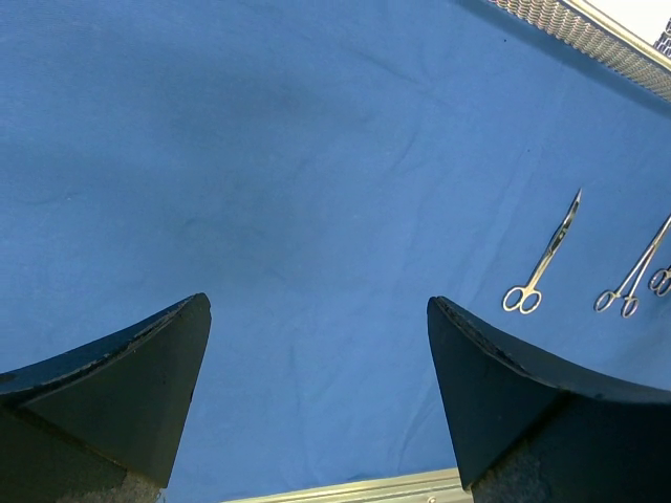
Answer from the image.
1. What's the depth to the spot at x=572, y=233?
16.1 inches.
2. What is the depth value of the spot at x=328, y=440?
15.6 inches.
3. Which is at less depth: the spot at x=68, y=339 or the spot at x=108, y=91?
The spot at x=108, y=91.
